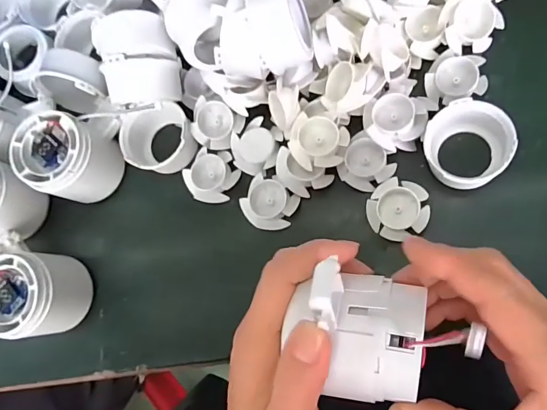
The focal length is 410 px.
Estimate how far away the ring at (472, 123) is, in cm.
26.9
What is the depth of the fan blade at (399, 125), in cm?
28.0
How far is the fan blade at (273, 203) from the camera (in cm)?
29.6
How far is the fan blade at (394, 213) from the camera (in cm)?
27.9
